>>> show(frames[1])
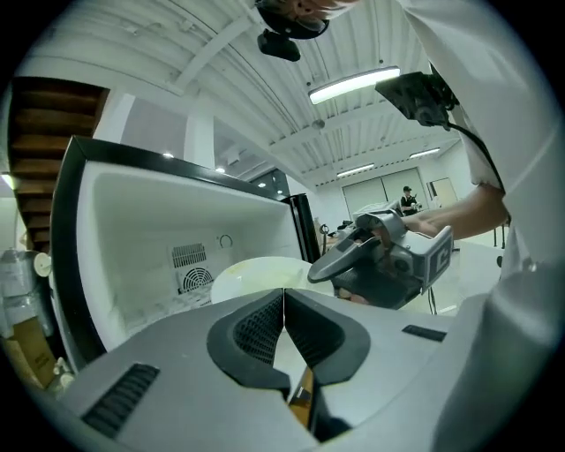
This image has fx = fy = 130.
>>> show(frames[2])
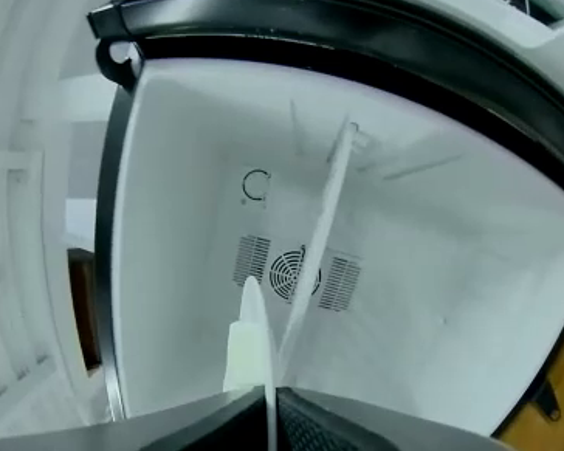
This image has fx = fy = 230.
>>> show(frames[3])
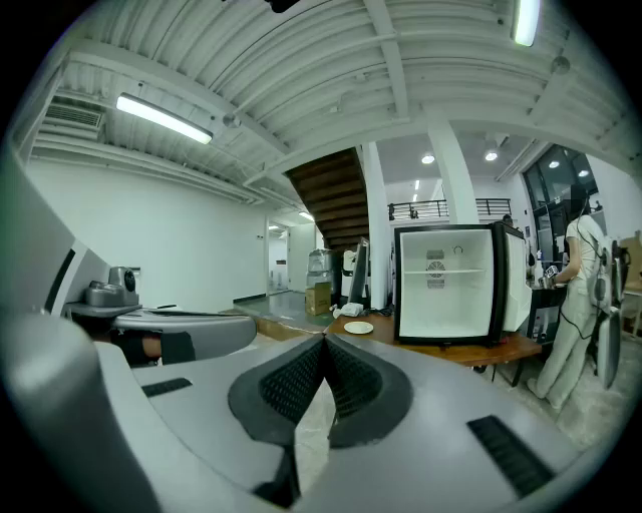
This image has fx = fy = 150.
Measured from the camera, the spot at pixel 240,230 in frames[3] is 3.93 meters away.
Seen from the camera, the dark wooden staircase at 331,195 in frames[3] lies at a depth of 3.43 meters.
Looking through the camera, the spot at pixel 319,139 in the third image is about 2.08 meters away.
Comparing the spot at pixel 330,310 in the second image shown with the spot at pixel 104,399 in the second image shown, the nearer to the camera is the spot at pixel 330,310 in the second image shown.
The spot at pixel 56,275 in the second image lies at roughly 1.54 meters from the camera.
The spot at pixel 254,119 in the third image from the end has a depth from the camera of 2.16 meters.
